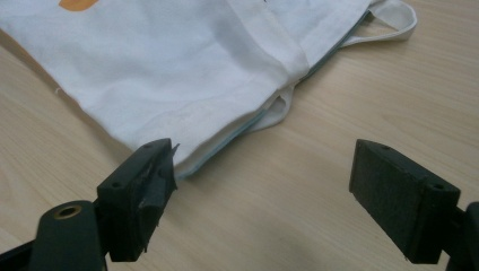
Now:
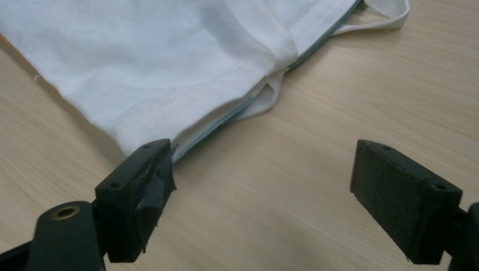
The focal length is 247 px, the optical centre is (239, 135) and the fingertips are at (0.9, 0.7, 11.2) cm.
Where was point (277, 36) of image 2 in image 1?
[289, 51]
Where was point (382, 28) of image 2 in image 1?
[390, 40]
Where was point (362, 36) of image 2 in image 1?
[370, 48]
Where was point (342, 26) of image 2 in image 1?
[351, 38]
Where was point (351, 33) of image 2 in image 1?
[360, 44]
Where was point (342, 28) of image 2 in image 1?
[351, 40]
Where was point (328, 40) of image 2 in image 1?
[337, 51]
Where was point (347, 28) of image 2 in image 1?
[355, 40]
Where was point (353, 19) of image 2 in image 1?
[360, 31]
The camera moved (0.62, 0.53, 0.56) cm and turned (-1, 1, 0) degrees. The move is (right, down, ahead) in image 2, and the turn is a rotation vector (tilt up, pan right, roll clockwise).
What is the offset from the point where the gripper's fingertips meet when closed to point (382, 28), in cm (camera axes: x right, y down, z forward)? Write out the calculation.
Same point in image 1: (390, 40)
Lens distortion: small
Corrected for the turn = (390, 40) rotated by (1, -1, 0) degrees = (385, 36)
Disparity in y = 36 - 28 = 8 px, too small to triangulate
Depth ≈ 25.5 cm
Right of the camera ≈ 15.0 cm
Down from the camera ≈ -11.2 cm
Offset = (right, down, depth) - fingertips = (15.0, -11.2, 25.5) - (0.9, 0.7, 11.2) = (14.1, -11.9, 14.3) cm
Between the fingers? no
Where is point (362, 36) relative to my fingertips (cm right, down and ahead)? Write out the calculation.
Same point in image 1: (370, 48)
Lens distortion: small
Corrected for the turn = (370, 48) rotated by (1, -1, 0) degrees = (365, 44)
Disparity in y = 44 - 36 = 8 px, too small to triangulate
Depth ≈ 24.8 cm
Right of the camera ≈ 12.5 cm
Down from the camera ≈ -10.0 cm
Offset = (right, down, depth) - fingertips = (12.5, -10.0, 24.8) - (0.9, 0.7, 11.2) = (11.6, -10.7, 13.6) cm
Between the fingers? no
